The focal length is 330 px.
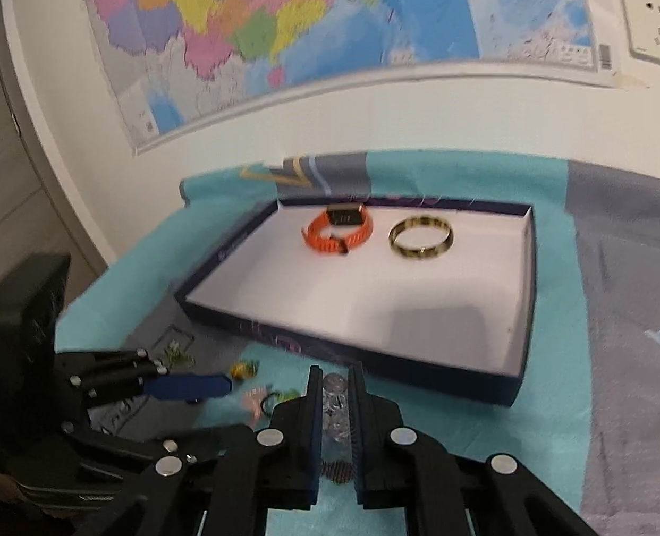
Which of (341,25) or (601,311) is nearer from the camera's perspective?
(601,311)

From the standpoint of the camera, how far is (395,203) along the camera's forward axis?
0.324 m

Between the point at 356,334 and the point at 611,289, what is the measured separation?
21.1 centimetres

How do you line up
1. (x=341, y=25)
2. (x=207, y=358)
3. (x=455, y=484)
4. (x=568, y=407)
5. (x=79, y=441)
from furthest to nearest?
(x=341, y=25) → (x=207, y=358) → (x=568, y=407) → (x=79, y=441) → (x=455, y=484)

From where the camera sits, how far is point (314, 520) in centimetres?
13.3

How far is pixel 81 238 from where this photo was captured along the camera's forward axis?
3.715ft

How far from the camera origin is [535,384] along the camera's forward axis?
6.20 inches

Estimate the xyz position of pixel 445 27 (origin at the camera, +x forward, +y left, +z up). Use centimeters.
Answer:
(26.8, -12.2, 26.5)

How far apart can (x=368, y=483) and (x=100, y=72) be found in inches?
36.95

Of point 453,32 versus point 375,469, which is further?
point 453,32

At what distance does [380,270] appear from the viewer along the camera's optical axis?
0.917 feet

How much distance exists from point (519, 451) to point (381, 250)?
0.211 meters

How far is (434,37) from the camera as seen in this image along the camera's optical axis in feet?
0.920

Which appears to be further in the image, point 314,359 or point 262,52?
point 262,52

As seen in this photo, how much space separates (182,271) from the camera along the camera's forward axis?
1.261ft

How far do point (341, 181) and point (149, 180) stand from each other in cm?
57.3

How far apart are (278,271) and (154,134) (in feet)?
1.770

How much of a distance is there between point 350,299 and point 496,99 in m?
0.275

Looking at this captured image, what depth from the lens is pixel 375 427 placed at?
82mm

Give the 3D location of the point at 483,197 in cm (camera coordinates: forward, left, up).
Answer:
(34.8, -18.0, 8.6)

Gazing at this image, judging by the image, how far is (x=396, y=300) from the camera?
0.246 m

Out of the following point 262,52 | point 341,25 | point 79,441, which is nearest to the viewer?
point 79,441

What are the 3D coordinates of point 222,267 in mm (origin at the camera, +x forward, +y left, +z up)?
(334, 114, 2)
